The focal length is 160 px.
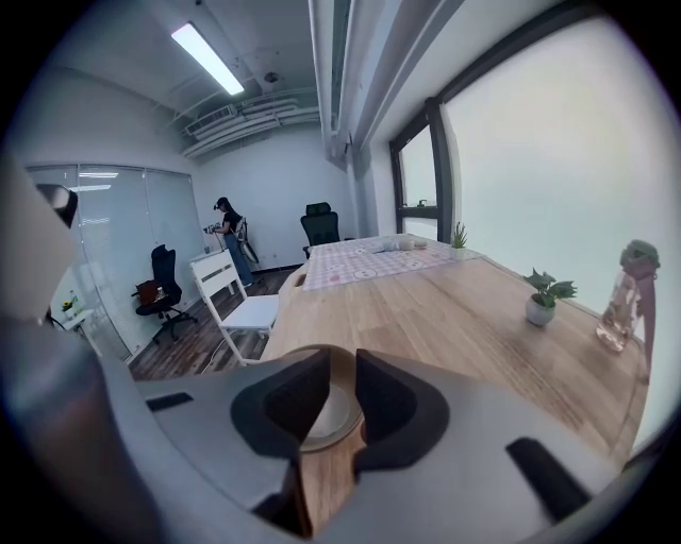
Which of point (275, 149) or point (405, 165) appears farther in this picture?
point (275, 149)

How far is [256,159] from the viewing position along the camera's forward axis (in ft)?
7.93

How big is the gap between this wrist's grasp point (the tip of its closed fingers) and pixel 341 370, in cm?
9.0

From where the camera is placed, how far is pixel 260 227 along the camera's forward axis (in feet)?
9.40

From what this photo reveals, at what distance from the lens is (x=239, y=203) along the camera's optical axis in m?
2.65

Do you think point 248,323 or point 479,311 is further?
point 248,323

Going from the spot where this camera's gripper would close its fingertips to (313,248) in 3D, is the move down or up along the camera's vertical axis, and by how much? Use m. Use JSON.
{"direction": "up", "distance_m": 0.217}

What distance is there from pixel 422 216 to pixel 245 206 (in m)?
3.06

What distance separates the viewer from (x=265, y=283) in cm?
276.5

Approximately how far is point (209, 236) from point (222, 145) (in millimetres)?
1890

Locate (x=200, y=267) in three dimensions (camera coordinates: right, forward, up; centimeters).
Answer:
(-91.0, 80.2, 2.5)

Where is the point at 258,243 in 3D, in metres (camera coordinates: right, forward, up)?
(-1.770, 2.976, 0.556)

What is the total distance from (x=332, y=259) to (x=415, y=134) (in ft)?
4.78

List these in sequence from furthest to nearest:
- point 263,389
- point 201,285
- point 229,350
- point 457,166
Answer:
1. point 229,350
2. point 457,166
3. point 201,285
4. point 263,389

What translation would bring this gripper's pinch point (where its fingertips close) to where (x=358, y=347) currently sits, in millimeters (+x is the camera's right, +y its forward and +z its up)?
(27, 139, -72)

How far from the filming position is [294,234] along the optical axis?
2.97 meters

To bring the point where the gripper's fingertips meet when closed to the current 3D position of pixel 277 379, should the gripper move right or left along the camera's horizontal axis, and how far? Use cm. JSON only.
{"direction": "left", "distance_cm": 2.3}

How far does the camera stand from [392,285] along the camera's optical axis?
0.43 m

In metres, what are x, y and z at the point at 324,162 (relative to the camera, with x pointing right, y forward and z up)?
(-0.391, 2.547, 1.976)

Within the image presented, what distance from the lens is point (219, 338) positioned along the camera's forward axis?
1373 millimetres

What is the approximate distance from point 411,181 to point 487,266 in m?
1.54

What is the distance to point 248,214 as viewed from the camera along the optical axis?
2.74 m

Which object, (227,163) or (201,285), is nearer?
(201,285)

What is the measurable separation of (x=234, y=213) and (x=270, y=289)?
4.716 ft

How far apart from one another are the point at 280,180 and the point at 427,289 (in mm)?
3144

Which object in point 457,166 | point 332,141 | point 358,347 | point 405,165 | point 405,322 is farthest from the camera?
point 332,141

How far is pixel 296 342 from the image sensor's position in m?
0.27
